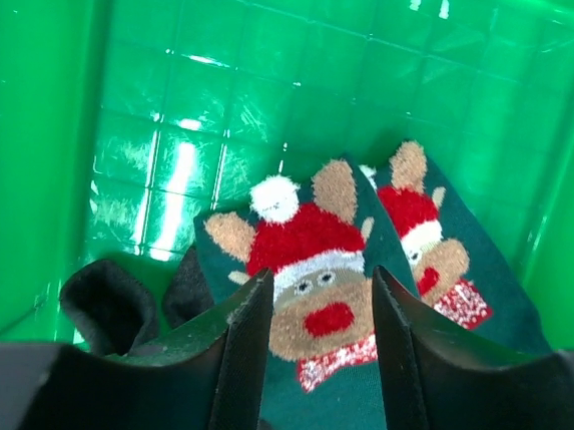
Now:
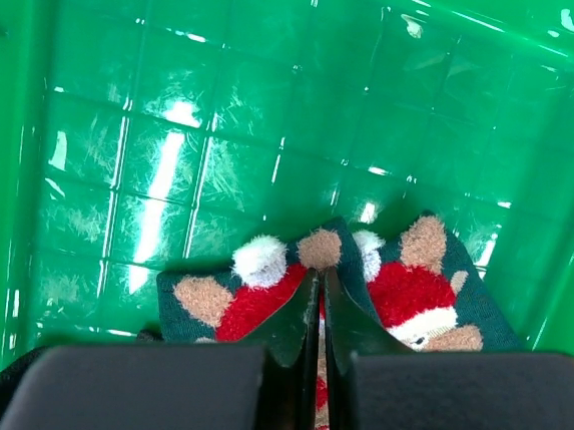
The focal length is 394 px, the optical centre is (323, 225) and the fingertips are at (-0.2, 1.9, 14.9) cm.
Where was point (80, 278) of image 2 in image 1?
[128, 201]
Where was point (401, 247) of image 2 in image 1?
[392, 170]
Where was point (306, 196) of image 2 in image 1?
[320, 128]
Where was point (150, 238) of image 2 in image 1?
[188, 165]
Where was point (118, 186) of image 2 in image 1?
[162, 120]
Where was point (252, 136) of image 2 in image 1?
[274, 76]
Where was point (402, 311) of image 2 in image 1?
[398, 228]
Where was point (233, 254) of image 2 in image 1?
[251, 190]
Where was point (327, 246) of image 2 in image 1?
[339, 173]
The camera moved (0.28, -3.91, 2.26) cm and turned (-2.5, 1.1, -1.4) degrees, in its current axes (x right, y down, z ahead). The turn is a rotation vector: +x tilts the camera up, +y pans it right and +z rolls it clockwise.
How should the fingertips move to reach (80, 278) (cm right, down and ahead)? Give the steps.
In image 1: (128, 201)
Lens distortion: small
Corrected for the turn = (128, 201) rotated by (2.5, -1.1, 1.4) degrees = (119, 178)
Shift in y = 178 - 278 = -100 px
Pixels from centre = 178 - 225 = -47 px
Depth = (focal length · move down - pixels from centre · move ahead) / shift = (394 · (-3.91) - (-47) · 2.26) / (-100) = (-1540.54 - (-106.22)) / (-100) = -1434.32 / (-100) = 14.3 cm
Right of the camera = (x - centre x) · depth / focal length = (80 - 323) · 14.3 / 394 = -8.8 cm
Down from the camera = (y - centre y) · depth / focal length = (278 - 225) · 14.3 / 394 = 1.9 cm
Offset = (right, down, depth) - fingertips = (-8.8, 1.9, 14.3) - (-0.2, 1.9, 14.9) = (-8.6, 0.0, -0.6) cm
Would the fingertips close on that exact spot? no
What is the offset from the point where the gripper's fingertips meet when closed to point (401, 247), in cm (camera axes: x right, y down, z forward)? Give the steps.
In image 1: (392, 170)
Lens distortion: small
Corrected for the turn = (392, 170) rotated by (2.5, -1.1, 1.4) degrees = (386, 154)
Shift in y = 154 - 247 = -93 px
Pixels from centre = 154 - 225 = -71 px
Depth = (focal length · move down - pixels from centre · move ahead) / shift = (394 · (-3.91) - (-71) · 2.26) / (-93) = (-1540.54 - (-160.46)) / (-93) = -1380.08 / (-93) = 14.8 cm
Right of the camera = (x - centre x) · depth / focal length = (401 - 323) · 14.8 / 394 = 2.9 cm
Down from the camera = (y - centre y) · depth / focal length = (247 - 225) · 14.8 / 394 = 0.8 cm
Offset = (right, down, depth) - fingertips = (2.9, 0.8, 14.8) - (-0.2, 1.9, 14.9) = (3.1, -1.1, -0.1) cm
Would the fingertips close on that exact spot? maybe
